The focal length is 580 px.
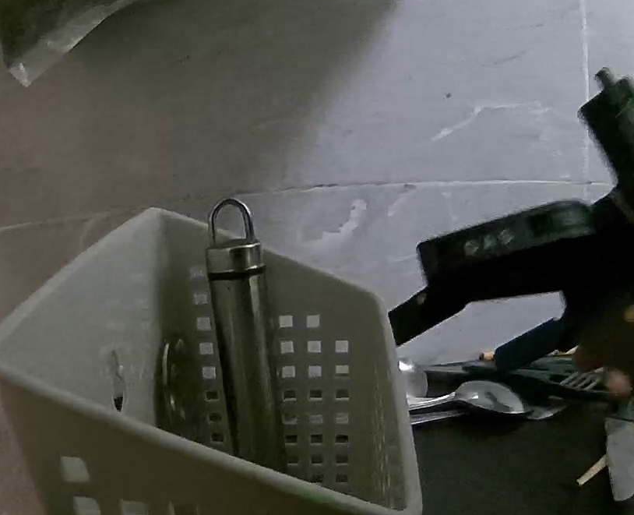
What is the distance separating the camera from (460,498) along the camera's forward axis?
0.292m

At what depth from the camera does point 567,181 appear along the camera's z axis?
16.35 inches

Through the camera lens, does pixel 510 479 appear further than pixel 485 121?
No

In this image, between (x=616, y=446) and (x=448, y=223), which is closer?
(x=616, y=446)

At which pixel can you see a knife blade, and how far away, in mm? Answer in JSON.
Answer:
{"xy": [623, 460], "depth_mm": 307}

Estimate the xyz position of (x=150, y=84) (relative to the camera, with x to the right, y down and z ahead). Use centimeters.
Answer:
(-10.3, -11.6, 35.7)

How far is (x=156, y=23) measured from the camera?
34.6cm

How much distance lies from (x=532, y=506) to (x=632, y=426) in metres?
0.115

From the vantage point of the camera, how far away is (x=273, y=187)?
15.32 inches

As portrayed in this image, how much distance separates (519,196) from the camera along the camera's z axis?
0.413 meters

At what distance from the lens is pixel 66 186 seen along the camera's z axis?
367 mm

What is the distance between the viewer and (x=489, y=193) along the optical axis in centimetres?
41.0

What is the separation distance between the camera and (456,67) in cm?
38.1

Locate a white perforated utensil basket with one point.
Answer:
[236, 467]

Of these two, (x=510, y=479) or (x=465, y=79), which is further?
(x=465, y=79)

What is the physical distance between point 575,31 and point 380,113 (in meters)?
0.168

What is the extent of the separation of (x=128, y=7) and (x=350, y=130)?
166 millimetres

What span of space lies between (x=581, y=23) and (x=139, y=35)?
12.23 inches

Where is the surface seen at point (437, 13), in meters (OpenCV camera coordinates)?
(0.084, -0.169, 0.368)
